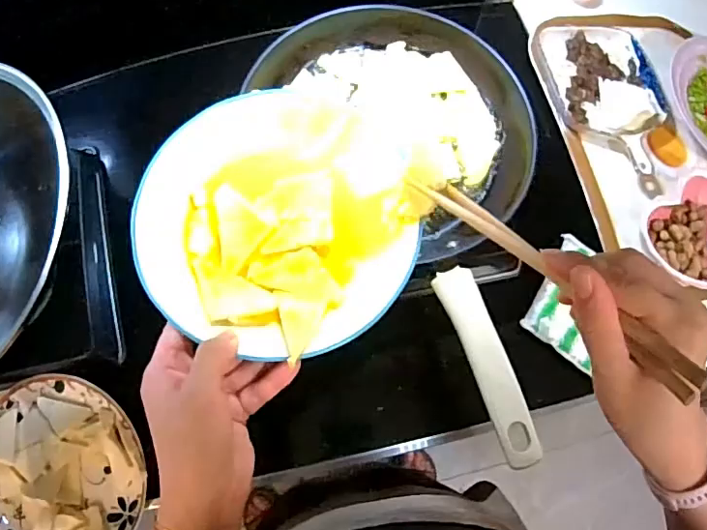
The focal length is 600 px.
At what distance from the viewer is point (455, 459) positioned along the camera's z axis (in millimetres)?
1266

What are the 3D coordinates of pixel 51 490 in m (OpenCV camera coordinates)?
(-0.304, 0.216, 0.511)

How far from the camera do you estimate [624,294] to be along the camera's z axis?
262 millimetres

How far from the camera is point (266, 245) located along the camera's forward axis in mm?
404

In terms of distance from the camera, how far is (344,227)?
416mm

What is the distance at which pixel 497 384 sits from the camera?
450 mm

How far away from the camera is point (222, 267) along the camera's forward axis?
0.40 metres

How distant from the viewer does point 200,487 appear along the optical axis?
309 millimetres

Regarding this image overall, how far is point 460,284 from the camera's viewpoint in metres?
0.49

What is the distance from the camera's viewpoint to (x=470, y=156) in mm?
562

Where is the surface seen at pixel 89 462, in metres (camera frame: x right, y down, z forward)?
(-0.262, 0.188, 0.525)

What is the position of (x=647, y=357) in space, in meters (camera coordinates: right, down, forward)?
(0.136, 0.038, 0.250)
